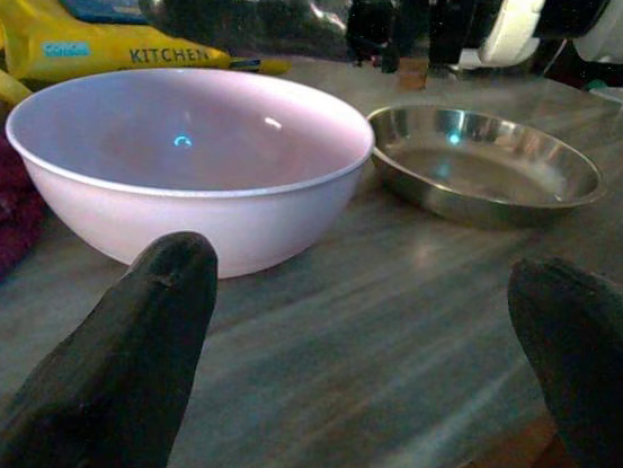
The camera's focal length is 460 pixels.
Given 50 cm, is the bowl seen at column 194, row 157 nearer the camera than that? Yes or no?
Yes.
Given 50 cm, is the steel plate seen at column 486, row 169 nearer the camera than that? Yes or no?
Yes.
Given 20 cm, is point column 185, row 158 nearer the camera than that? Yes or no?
No.
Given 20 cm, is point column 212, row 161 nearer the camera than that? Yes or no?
No.
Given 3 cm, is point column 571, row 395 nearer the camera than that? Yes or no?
No.
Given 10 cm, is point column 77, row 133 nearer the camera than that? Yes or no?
No.
